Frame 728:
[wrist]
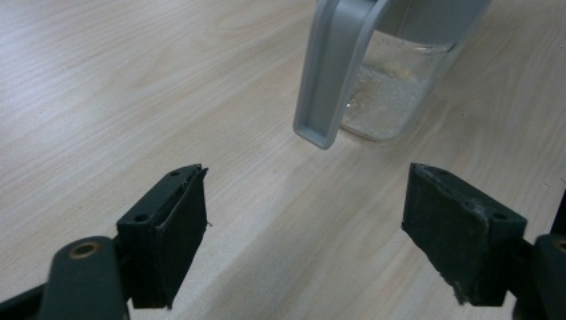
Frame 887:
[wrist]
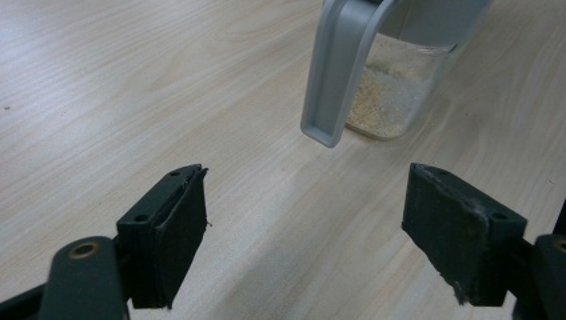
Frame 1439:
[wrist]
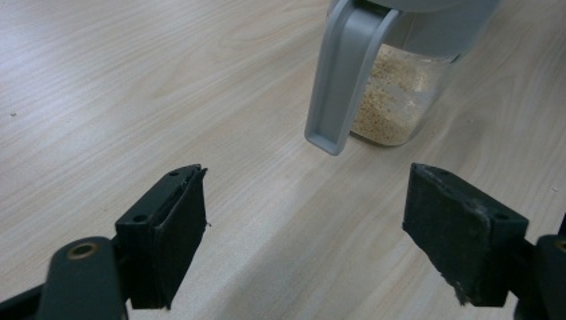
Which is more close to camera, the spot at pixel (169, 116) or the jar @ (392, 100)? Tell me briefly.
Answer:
That would be the jar @ (392, 100).
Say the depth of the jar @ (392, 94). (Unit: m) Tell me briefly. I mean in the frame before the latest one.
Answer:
0.155 m from the camera.
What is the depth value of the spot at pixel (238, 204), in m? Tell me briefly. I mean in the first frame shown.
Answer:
0.150 m from the camera.
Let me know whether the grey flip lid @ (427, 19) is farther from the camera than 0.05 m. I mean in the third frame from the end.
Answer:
yes
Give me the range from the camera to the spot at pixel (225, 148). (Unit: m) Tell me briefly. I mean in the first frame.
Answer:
Close to 0.170 m.
